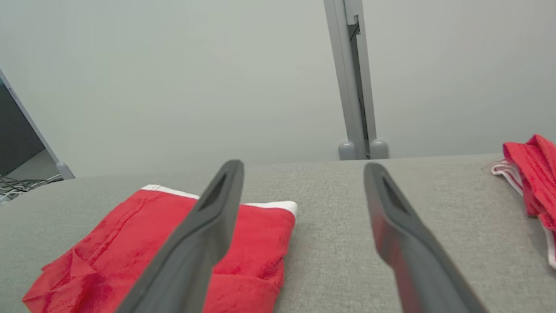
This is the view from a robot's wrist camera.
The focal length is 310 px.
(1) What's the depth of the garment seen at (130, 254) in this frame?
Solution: 23.8 centimeters
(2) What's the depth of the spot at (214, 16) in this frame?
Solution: 63.2 centimeters
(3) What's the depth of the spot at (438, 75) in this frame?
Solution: 54.2 centimeters
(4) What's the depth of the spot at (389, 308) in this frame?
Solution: 20.0 centimeters
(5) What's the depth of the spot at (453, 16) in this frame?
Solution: 48.5 centimeters
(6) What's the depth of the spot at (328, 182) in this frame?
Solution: 35.7 centimeters
